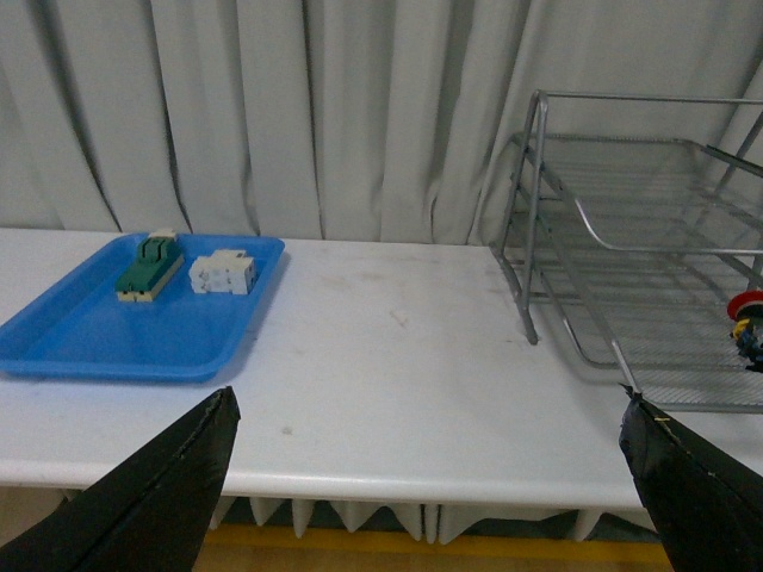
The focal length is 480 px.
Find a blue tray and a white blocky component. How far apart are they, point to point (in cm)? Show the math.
Blue tray: pixel (75, 333), depth ~ 55.9 cm
White blocky component: pixel (227, 271), depth ~ 62.7 cm
Offset across the image ~ 17.6 cm
Depth offset = 62.7 - 55.9 = 6.8 cm
Total distance = sqrt(offset across the image**2 + depth offset**2) = sqrt(17.6**2 + 6.8**2) = 18.9 cm
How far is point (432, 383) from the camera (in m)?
0.500
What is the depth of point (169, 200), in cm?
76.0
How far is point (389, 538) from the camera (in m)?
0.968
